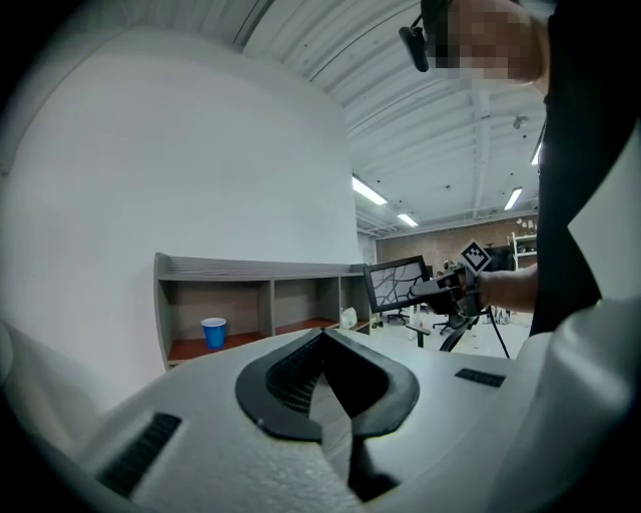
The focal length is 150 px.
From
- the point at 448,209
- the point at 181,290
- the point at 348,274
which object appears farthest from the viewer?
the point at 448,209

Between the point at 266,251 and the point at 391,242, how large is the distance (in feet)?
17.14

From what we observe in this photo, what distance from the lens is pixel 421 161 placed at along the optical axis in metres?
1.96

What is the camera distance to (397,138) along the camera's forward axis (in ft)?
5.21

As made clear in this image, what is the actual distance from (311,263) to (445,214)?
17.006 feet

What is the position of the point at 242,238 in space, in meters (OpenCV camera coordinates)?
(-0.280, -0.056, 0.516)

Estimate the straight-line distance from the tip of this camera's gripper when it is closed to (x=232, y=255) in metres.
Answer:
0.49

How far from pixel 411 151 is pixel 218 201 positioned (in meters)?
2.54

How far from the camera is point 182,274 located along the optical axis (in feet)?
1.20

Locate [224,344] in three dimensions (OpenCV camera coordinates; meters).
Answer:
(-0.290, 0.276, 0.379)

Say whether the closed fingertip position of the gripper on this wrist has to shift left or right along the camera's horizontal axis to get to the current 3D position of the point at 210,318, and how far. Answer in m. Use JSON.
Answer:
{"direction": "left", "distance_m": 0.368}

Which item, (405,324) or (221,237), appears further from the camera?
(405,324)

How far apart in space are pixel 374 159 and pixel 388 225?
2.87 meters

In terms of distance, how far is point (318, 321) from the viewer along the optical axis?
0.65 meters

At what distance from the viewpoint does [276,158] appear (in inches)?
25.08

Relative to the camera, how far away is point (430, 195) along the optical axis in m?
2.94

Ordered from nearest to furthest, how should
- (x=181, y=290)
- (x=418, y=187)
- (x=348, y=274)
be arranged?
(x=181, y=290) → (x=348, y=274) → (x=418, y=187)

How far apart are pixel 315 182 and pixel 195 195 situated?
1.923 feet

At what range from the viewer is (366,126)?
1.44 m

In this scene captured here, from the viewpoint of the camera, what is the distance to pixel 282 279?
469mm

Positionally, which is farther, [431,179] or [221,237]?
[431,179]

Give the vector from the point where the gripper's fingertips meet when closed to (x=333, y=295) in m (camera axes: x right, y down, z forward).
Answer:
(0.052, 0.130, 0.554)

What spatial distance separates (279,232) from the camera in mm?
619

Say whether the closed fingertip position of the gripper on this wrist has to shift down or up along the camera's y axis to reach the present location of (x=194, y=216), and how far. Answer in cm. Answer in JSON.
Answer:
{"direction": "up", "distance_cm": 17.7}

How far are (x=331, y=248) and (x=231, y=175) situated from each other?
579 millimetres

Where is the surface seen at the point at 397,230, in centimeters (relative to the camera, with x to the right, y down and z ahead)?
(269.9, -81.4, 491.7)

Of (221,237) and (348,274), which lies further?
(348,274)
